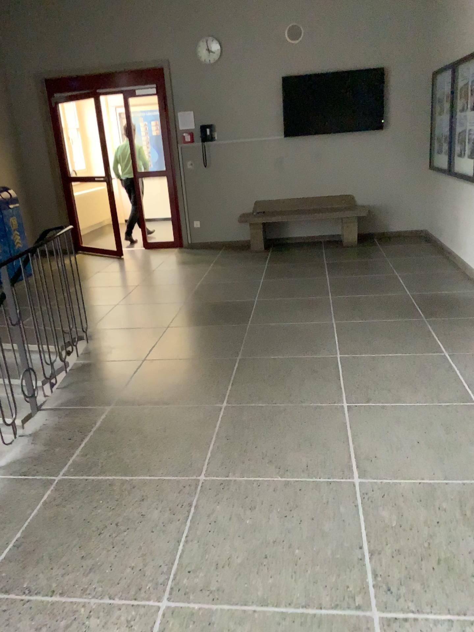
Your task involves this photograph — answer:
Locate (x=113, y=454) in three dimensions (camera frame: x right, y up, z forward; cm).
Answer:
(-61, -72, 262)

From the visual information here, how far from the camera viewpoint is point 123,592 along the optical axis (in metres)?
1.80

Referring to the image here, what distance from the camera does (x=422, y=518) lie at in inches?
79.6

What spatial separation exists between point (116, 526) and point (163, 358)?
5.64 ft

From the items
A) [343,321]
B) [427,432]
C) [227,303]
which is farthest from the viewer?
[227,303]

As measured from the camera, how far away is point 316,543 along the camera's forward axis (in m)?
1.94

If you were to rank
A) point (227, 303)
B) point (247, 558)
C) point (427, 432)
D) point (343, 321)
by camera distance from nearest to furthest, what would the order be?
point (247, 558), point (427, 432), point (343, 321), point (227, 303)

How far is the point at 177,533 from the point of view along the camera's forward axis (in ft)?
6.74

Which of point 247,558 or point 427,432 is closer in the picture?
point 247,558

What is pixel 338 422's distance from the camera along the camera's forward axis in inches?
108

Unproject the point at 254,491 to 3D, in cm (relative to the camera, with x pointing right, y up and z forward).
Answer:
(8, -79, 226)

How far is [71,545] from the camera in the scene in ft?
6.66

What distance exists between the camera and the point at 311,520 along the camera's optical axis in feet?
6.74

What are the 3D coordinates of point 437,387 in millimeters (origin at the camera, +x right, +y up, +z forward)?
(1164, -455, 3035)

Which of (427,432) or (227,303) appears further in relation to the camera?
(227,303)

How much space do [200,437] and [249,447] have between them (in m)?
0.28

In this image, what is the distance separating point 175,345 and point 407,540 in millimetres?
2381

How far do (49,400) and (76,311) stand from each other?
772mm

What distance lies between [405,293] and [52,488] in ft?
11.4

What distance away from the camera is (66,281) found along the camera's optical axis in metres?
3.86

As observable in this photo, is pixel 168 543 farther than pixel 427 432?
No

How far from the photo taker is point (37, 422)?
2.99 metres

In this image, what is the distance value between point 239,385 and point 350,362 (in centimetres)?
76
